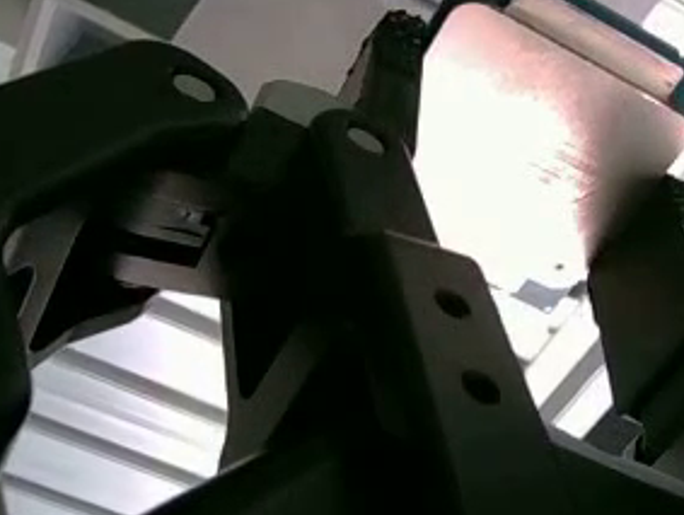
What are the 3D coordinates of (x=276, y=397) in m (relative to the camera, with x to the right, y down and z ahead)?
(-0.006, 0.014, 0.096)

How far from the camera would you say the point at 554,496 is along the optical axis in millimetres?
71

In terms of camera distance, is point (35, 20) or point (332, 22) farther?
point (332, 22)

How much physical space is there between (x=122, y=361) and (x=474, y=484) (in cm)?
31.0

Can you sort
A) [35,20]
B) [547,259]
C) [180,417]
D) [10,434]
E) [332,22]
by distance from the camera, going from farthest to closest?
1. [180,417]
2. [332,22]
3. [35,20]
4. [547,259]
5. [10,434]

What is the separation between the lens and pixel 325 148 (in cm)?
10.5

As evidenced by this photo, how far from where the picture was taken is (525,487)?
2.81 inches

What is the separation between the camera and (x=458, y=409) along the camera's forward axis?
7.5 centimetres

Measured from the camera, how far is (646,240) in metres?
0.141

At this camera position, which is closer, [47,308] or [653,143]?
[47,308]

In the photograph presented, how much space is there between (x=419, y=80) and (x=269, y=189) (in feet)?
0.106

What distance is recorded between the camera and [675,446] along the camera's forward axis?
11.4cm

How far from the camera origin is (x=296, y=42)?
0.271m

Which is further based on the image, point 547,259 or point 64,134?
point 547,259

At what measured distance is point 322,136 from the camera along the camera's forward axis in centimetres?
10.8

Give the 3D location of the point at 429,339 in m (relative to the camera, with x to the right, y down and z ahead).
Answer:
(0.007, 0.007, 0.080)

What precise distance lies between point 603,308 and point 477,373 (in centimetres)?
7.4

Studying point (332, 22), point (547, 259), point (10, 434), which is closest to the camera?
point (10, 434)

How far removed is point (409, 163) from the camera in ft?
0.359

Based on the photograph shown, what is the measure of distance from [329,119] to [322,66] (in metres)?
0.168

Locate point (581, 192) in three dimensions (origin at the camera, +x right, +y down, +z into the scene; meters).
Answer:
(0.037, -0.010, 0.146)

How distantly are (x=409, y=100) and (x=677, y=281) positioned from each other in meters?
0.045
